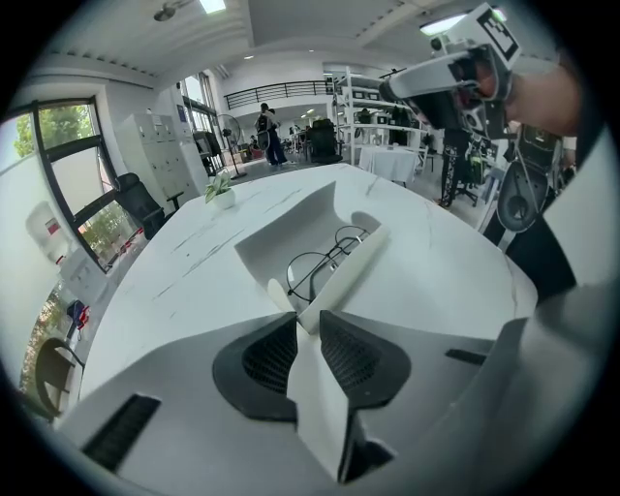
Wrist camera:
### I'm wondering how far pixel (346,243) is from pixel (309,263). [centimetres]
5.5cm or so.

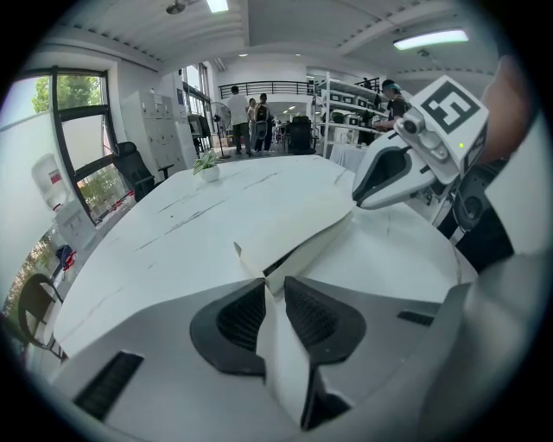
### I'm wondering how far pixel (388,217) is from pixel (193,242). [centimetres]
32.7cm or so.

